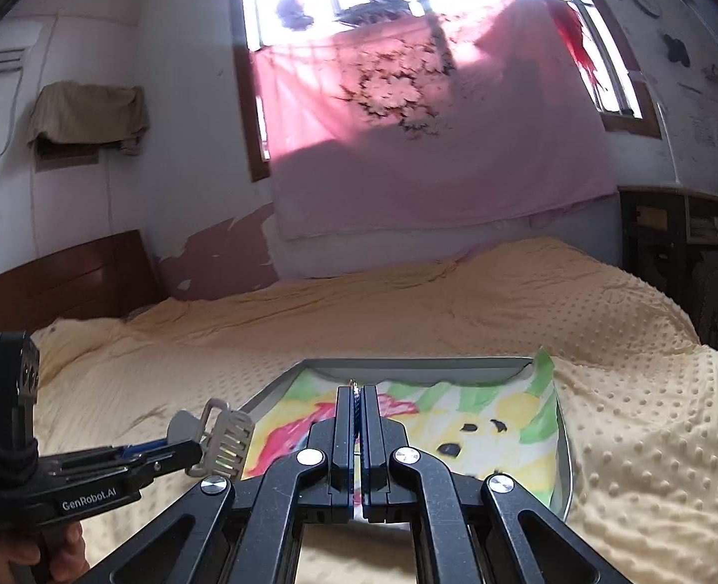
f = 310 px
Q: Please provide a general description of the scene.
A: The photograph shows a bedroom with worn walls, seen from behind a pair of black gripper jaws. A colourfully lined, shallow container lies on the bedding, and another gripper held by a hand is visible at the left. A pink cloth hangs across the window in the background.
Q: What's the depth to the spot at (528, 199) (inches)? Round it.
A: around 36 inches
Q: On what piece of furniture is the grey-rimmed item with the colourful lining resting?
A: It is resting on a bed with a pale yellow cover.
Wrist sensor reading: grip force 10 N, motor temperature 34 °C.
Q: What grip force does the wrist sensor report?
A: 10 N
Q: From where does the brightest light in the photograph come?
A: The brightest light comes through the window at the top of the photograph.
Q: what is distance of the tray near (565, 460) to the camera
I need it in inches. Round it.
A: around 7 inches
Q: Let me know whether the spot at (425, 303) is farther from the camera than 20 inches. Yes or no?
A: yes
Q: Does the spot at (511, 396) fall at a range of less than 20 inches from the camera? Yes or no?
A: yes
